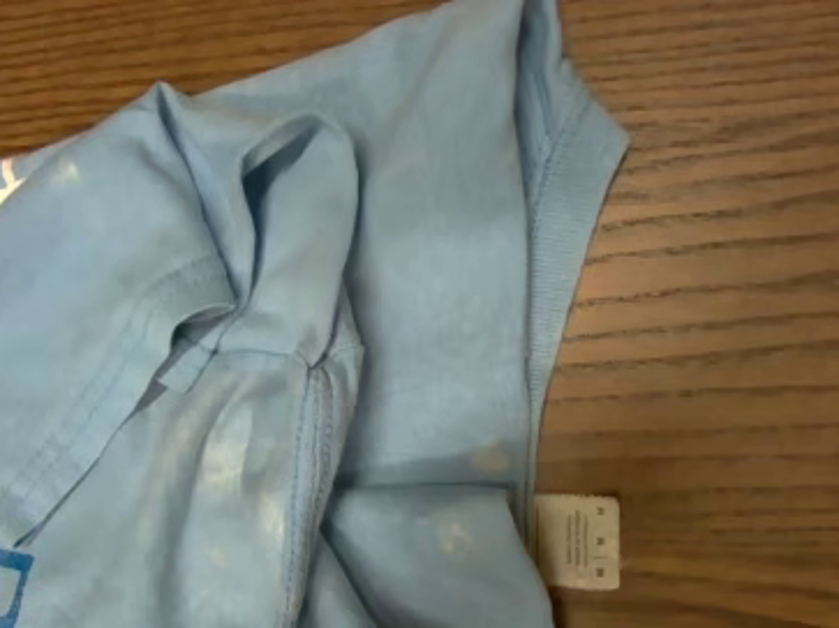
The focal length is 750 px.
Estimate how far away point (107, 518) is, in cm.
24.6
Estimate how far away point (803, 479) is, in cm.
20.1
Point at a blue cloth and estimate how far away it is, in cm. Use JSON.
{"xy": [114, 379], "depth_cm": 24.4}
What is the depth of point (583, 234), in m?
0.211
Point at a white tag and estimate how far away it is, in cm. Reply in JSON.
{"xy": [576, 518], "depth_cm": 21.4}
